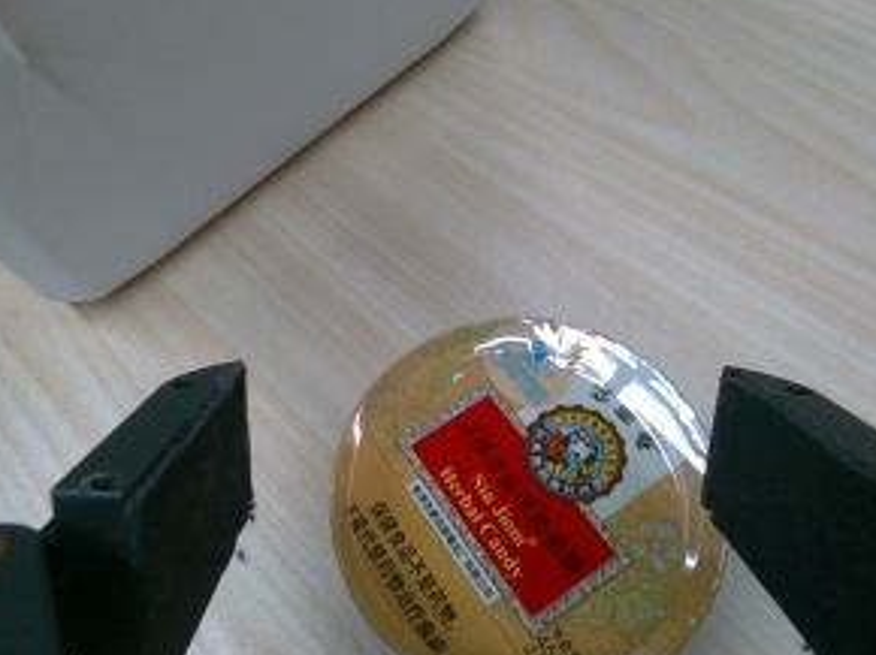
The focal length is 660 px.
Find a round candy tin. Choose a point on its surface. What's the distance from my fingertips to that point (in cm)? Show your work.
Where the fingertips would meet: at (464, 390), depth ≈ 11.2 cm
Round candy tin: at (533, 544), depth ≈ 11.1 cm
Ahead = object depth - fingertip depth = 11.1 - 11.2 = -0.1 cm
Right of the fingertips ≈ 1.2 cm
Down from the fingertips ≈ 2.6 cm
Distance = sqrt(ahead^2 + right^2 + down^2) = sqrt((-0.1)^2 + 1.2^2 + 2.6^2) = 2.9 cm
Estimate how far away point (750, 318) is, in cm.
15.4
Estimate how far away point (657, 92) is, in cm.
18.8
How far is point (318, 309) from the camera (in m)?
0.17
